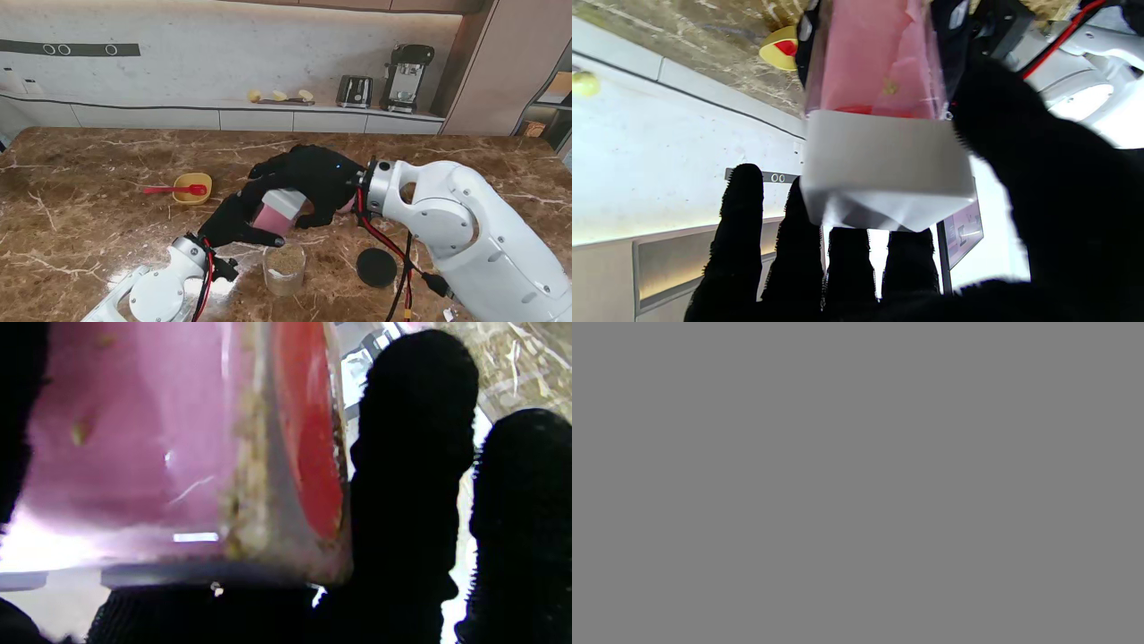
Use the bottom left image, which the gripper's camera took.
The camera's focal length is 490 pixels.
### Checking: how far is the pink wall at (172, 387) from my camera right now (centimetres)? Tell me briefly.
The camera is separated from the pink wall at (172, 387) by 6.9 cm.

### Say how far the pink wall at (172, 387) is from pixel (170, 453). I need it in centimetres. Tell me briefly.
Straight-line distance, the pink wall at (172, 387) to pixel (170, 453): 1.0 cm.

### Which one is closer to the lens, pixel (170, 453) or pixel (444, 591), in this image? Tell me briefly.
Between pixel (170, 453) and pixel (444, 591), the one that comes first in depth is pixel (170, 453).

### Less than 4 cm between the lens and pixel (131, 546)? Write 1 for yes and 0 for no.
0

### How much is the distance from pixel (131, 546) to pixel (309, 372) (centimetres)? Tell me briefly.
Measured point to point, pixel (131, 546) and pixel (309, 372) are 4.2 cm apart.

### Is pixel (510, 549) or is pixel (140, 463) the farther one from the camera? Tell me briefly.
Seen from the camera, of pixel (510, 549) and pixel (140, 463) the further one is pixel (510, 549).

